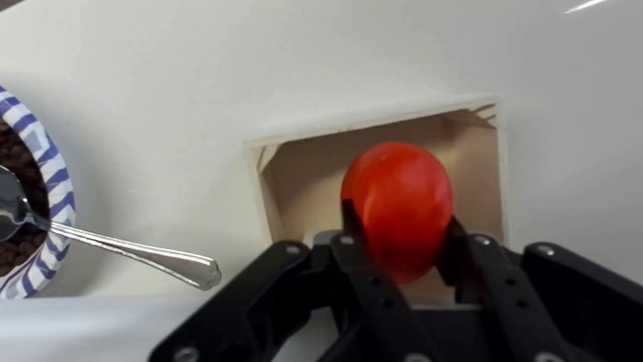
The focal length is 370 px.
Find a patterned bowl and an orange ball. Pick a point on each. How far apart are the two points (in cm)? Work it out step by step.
Patterned bowl: at (30, 275), depth ≈ 21.6 cm
Orange ball: at (396, 185), depth ≈ 14.0 cm
Gap across the image ≈ 20.7 cm
Depth gap = 21.6 - 14.0 = 7.6 cm
Straight-line distance = √(gap across the image² + depth gap²) = √(20.7² + 7.6²) = 22.1 cm
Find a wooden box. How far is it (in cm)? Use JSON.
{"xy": [298, 161], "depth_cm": 24.4}
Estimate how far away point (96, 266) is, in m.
0.254
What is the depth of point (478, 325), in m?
0.090
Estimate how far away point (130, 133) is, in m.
0.235
